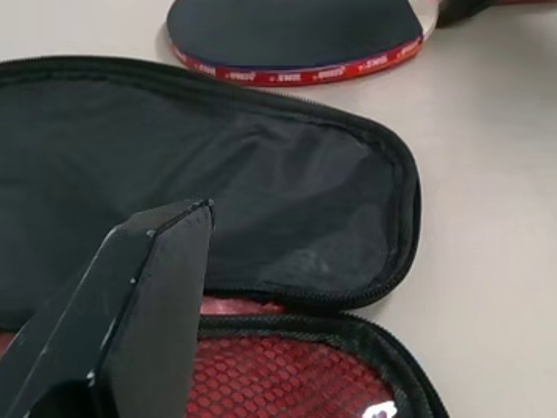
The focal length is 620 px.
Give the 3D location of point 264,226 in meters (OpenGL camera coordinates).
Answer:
(-0.005, -0.007, -0.254)

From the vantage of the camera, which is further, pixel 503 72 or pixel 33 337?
pixel 503 72

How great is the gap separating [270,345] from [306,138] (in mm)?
118

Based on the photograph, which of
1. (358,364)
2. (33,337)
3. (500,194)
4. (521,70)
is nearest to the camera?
(33,337)

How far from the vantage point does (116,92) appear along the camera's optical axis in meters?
0.33

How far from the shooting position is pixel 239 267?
236 mm

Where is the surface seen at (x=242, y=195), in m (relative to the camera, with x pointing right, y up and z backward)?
(-0.015, 0.006, -0.270)

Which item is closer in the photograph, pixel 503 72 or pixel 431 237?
pixel 431 237

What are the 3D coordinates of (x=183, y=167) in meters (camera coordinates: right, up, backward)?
(-0.043, 0.019, -0.288)

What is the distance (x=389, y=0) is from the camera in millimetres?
372

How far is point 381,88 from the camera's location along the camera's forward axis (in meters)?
0.33

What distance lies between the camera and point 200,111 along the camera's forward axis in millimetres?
318

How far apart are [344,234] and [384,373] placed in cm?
6.2

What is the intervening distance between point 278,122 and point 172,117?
2.15 inches

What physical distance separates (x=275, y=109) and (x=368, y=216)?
8.7 cm

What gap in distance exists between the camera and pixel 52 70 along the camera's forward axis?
35.3 centimetres

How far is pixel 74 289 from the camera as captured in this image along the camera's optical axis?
7.0cm

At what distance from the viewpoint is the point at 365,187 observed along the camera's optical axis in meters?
0.27

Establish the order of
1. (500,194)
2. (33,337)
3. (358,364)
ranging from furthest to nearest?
(500,194), (358,364), (33,337)

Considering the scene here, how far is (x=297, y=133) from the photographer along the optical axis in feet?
0.97

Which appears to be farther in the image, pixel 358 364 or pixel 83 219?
pixel 83 219

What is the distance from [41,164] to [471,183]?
0.20 metres

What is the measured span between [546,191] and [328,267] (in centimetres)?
10.6
